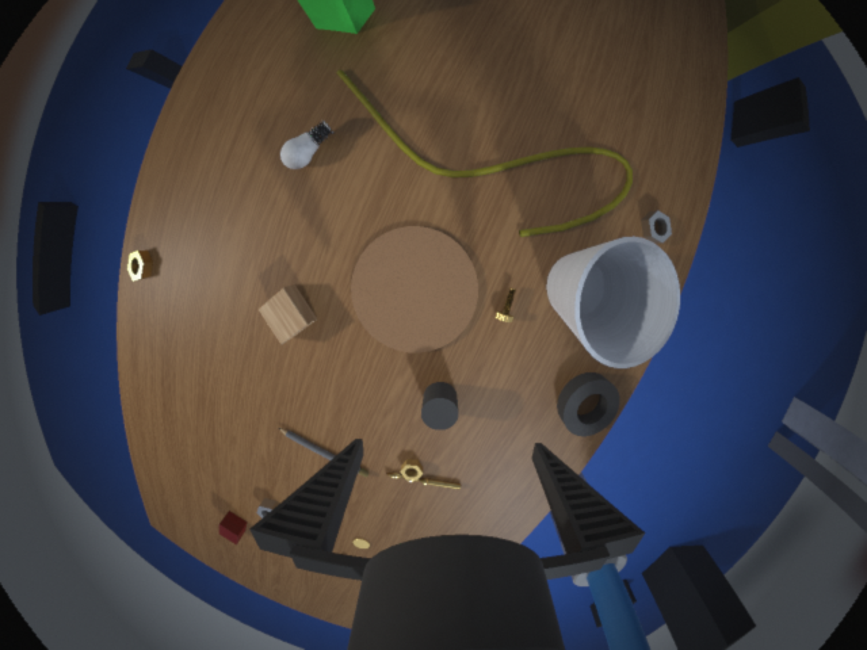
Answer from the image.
Say whether the arm needs to shift left or right to align with the block at (x=287, y=313).
(1) right (2) left
2
The cup at (x=618, y=299): how far in front of the fingers, along the direction the hand points?
(1) 228 millimetres (2) 69 millimetres (3) 126 millimetres (4) 38 millimetres
2
Could you estimate how far the roll of tape at (x=594, y=416) is from the fingertips of the gripper?
(1) 97 millimetres (2) 56 millimetres (3) 169 millimetres
3
To center the gripper on the coaster at (x=415, y=289), go left or right?
(1) left (2) right
1
